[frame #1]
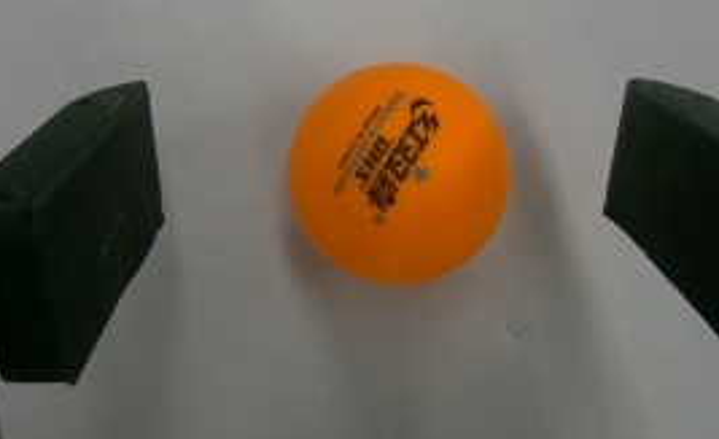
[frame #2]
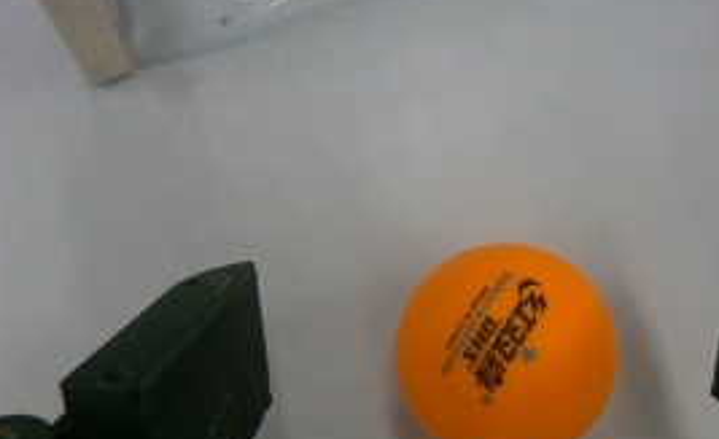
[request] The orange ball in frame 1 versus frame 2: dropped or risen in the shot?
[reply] Risen
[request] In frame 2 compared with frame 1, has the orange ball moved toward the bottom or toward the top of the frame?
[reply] Toward the bottom
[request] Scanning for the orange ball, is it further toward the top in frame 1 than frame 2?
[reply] Yes
